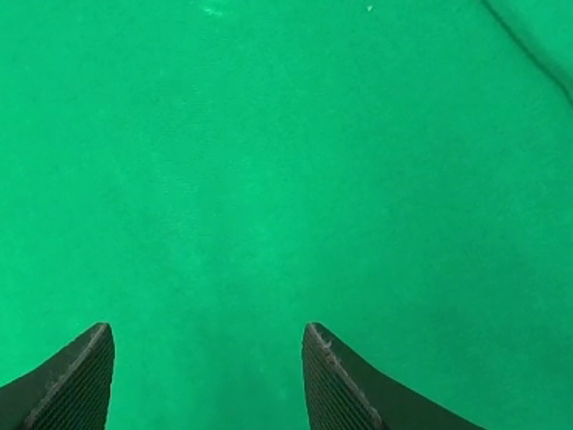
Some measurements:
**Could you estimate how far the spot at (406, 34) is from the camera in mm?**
219 millimeters

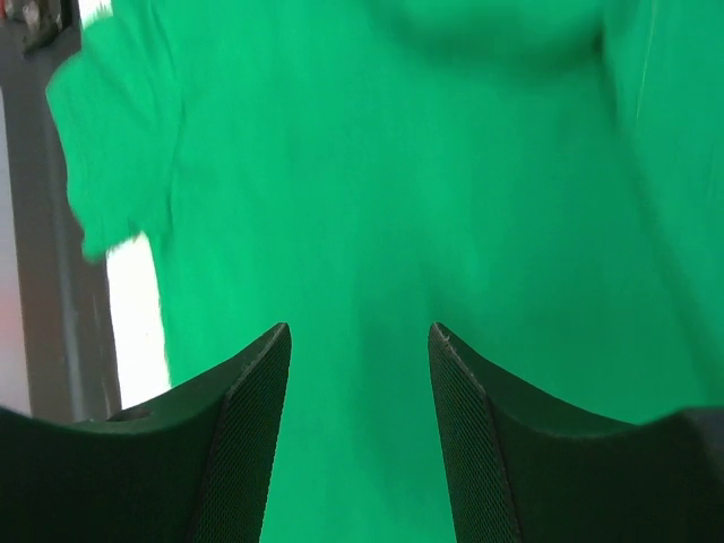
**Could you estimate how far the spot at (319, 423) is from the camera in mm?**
238 millimeters

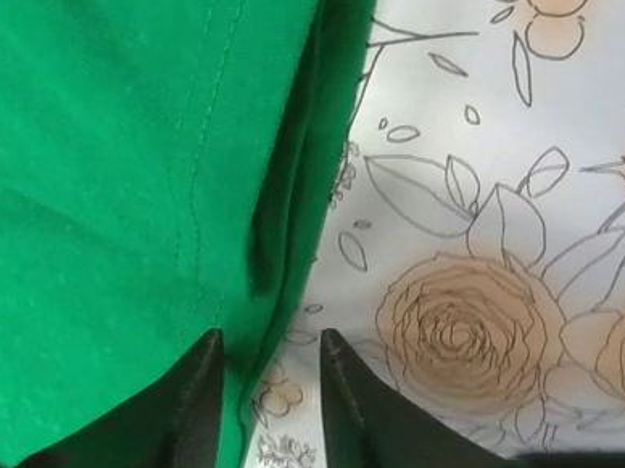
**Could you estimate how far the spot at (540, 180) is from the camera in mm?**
125 millimeters

